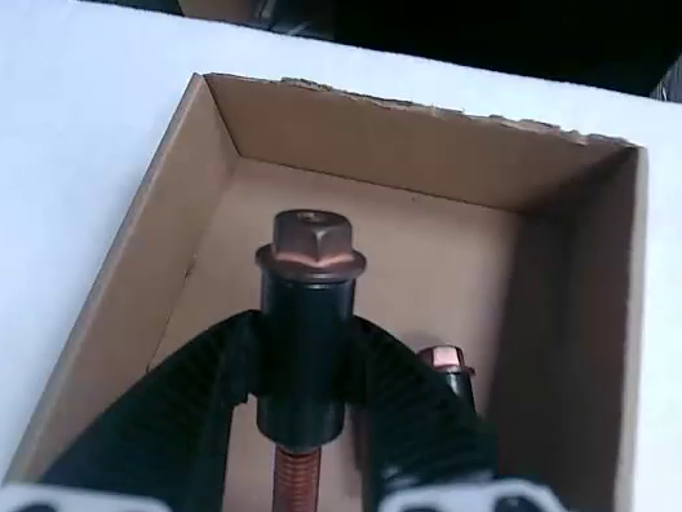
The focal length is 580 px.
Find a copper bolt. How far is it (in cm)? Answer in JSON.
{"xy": [292, 499], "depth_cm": 14.0}
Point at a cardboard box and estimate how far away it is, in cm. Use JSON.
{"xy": [508, 224], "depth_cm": 23.6}
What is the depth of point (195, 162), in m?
0.229
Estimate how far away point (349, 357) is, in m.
0.130
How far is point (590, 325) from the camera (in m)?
0.174
